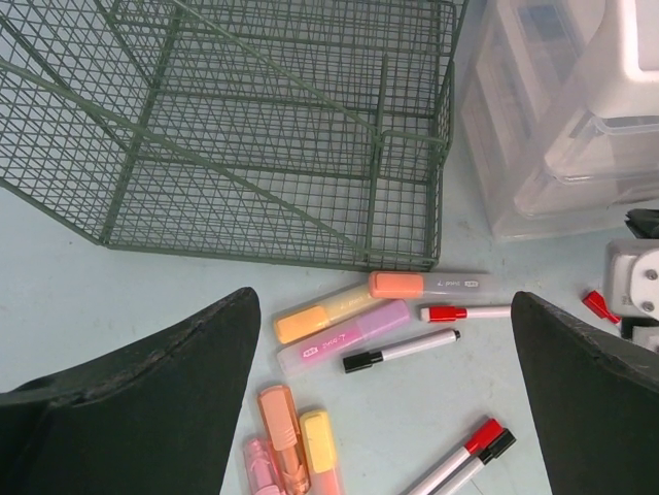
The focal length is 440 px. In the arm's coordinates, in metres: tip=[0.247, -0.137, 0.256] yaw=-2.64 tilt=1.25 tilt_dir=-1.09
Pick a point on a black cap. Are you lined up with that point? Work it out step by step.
Black cap: pixel (358, 361)
Going straight down, the gripper lands at: (369, 373)
Error right in the image ≈ -0.010 m
Error up in the image ≈ 0.009 m
Image right, in the arm's axes = (cos(yaw), sin(yaw)) = (cos(-2.64), sin(-2.64)) = (-0.877, -0.481)
Image up, in the arm's axes = (-sin(yaw), cos(yaw)) = (0.481, -0.877)
Move = error right × image right + error up × image up = -0.010 × (-0.877, -0.481) + 0.009 × (0.481, -0.877) = (0.013, -0.003) m
New position = tip + move = (0.247, -0.137) + (0.013, -0.003) = (0.260, -0.140) m
Distance to move = √(0.013² + (-0.003)²) = 0.013 m
Lined up (within 0.02 m)? 0.013 < 0.02, so yes
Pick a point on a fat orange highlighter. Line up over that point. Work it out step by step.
Fat orange highlighter: pixel (392, 284)
Going straight down, the gripper lands at: (369, 373)
Error right in the image ≈ 0.019 m
Error up in the image ≈ 0.070 m
Image right, in the arm's axes = (cos(yaw), sin(yaw)) = (cos(-2.64), sin(-2.64)) = (-0.877, -0.481)
Image up, in the arm's axes = (-sin(yaw), cos(yaw)) = (0.481, -0.877)
Move = error right × image right + error up × image up = 0.019 × (-0.877, -0.481) + 0.070 × (0.481, -0.877) = (0.017, -0.071) m
New position = tip + move = (0.247, -0.137) + (0.017, -0.071) = (0.264, -0.208) m
Distance to move = √(0.017² + (-0.071)²) = 0.073 m
Lined up already (within 0.02 m)? 0.073 ≥ 0.02, so no
